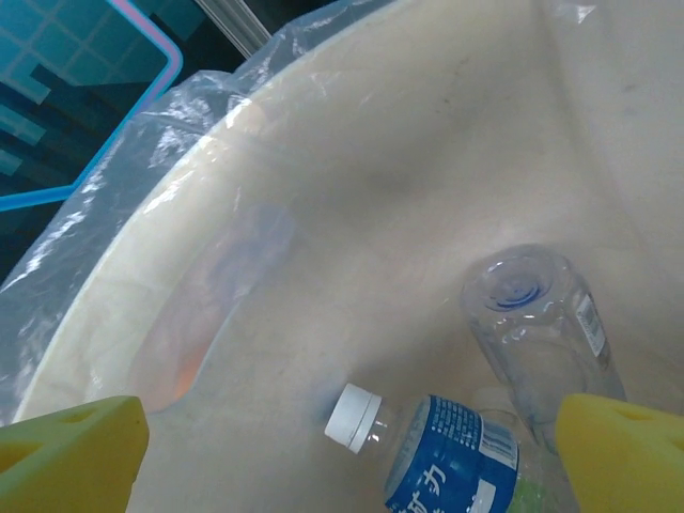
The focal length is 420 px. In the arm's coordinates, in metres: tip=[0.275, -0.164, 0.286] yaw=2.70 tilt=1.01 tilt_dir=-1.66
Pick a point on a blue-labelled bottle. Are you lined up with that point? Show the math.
Blue-labelled bottle: at (454, 462)
Going straight down, the gripper lands at: (486, 442)
Gap right in the image ≈ -0.013 m
Gap up in the image ≈ -0.008 m
Image right, in the arm's axes = (cos(yaw), sin(yaw)) = (cos(2.70), sin(2.70)) = (-0.904, 0.427)
Image up, in the arm's axes = (-sin(yaw), cos(yaw)) = (-0.427, -0.904)
Move = gap right × image right + gap up × image up = -0.013 × (-0.904, 0.427) + (-0.008) × (-0.427, -0.904) = (0.015, 0.002) m
Target = tip + move = (0.275, -0.164) + (0.015, 0.002) = (0.290, -0.162) m
Distance to move = √(0.015² + 0.002²) = 0.015 m
Lined up (within 0.02 m)? 0.015 < 0.02, so yes
